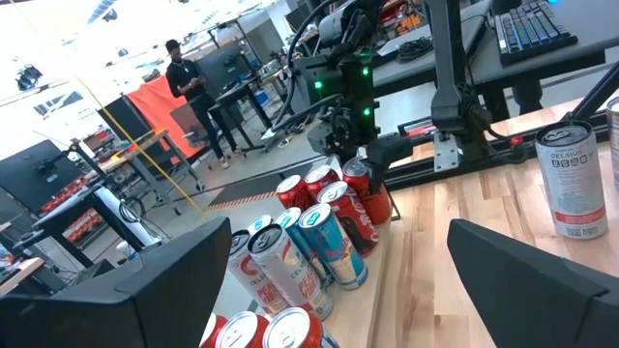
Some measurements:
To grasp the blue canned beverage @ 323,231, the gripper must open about 5.0 cm.
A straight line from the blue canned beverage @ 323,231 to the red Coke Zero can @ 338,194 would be 7.7 cm long.
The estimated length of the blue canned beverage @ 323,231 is 14.1 cm.
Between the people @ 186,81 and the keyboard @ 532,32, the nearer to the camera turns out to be the keyboard.
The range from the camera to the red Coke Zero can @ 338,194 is 48.9 cm.
